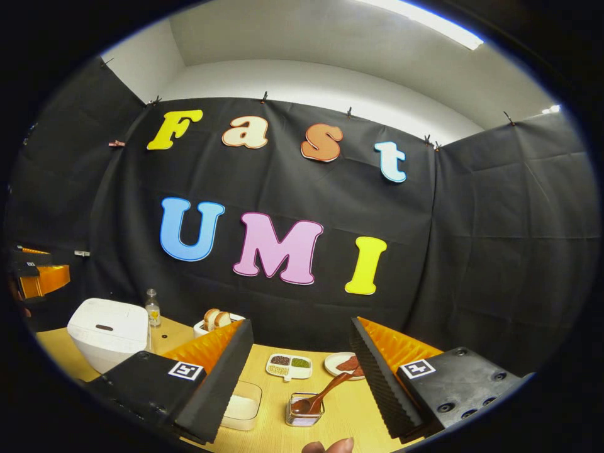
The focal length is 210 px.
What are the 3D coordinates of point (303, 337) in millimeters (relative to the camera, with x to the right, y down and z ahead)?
(8, 577, 800)

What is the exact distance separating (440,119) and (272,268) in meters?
1.89

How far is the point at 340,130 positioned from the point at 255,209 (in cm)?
67.9

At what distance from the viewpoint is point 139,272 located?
70.2 cm

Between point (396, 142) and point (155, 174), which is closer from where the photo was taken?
point (155, 174)

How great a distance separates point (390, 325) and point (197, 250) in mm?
1037

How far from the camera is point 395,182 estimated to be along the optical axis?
99.2 cm

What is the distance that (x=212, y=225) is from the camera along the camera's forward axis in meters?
0.85

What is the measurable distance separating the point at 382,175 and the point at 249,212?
0.71 meters

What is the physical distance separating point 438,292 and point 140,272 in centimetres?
145.4

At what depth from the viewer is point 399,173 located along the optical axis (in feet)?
3.29

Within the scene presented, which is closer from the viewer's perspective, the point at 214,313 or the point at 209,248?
the point at 214,313

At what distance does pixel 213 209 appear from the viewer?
2.803ft

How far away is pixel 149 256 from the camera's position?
0.74m

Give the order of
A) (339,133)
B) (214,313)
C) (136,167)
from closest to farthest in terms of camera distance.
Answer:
(214,313) → (136,167) → (339,133)

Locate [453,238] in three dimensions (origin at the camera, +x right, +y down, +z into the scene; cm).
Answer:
(78.6, 6.3, 82.8)

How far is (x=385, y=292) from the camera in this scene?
2.884 feet

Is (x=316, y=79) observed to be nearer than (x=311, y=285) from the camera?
No

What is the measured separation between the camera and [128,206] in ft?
2.26

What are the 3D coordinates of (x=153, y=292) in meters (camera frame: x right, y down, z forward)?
(-0.595, 0.295, 0.608)

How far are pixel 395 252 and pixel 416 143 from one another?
0.85 m

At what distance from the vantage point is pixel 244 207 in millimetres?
871

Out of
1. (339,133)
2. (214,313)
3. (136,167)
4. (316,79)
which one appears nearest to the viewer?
(214,313)
